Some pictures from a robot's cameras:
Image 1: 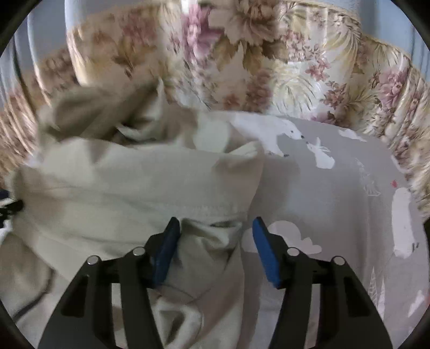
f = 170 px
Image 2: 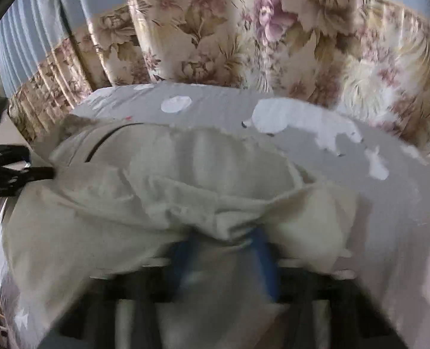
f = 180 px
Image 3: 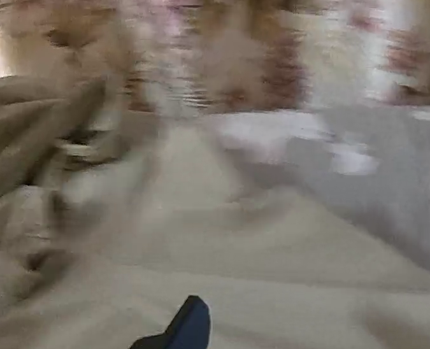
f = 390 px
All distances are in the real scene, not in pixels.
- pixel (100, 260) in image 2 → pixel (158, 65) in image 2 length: 15.5 inches
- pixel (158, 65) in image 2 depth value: 13.7 inches
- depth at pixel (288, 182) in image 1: 6.9 inches
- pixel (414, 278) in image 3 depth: 7.2 inches
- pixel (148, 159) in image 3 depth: 13.2 inches
